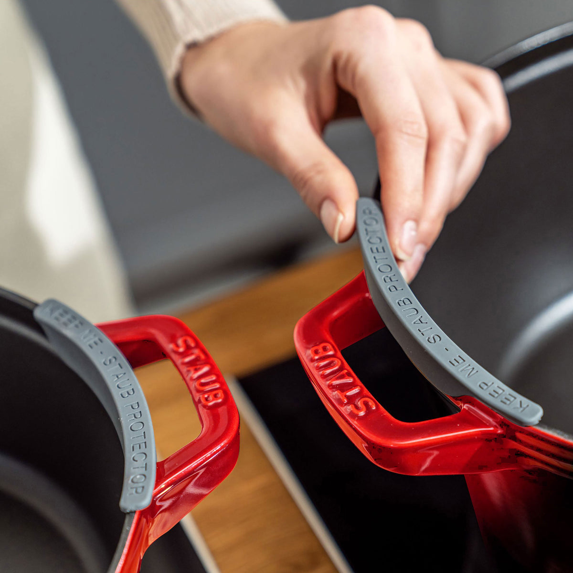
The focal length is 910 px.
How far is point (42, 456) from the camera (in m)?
0.37
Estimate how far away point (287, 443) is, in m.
0.42
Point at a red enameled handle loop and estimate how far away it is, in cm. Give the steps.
Location: (370, 418)
Edge pixels: (300, 320), (482, 472)
Span in pixels = √((482 - 300)² + (472 - 320)²) = 237 px
True span ≈ 7.9 cm
Distance from the camera = focal length × true span / span in pixels = 910 × 7.9 / 237 = 30.3 cm
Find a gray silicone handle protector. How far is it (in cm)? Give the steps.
Location: (425, 330)
Edge pixels: (356, 204), (519, 424)
Span in pixels = √((519 - 356)² + (424 - 204)²) = 274 px
True span ≈ 9.0 cm
Distance from the camera = focal length × true span / span in pixels = 910 × 9.0 / 274 = 29.9 cm
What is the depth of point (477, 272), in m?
0.45
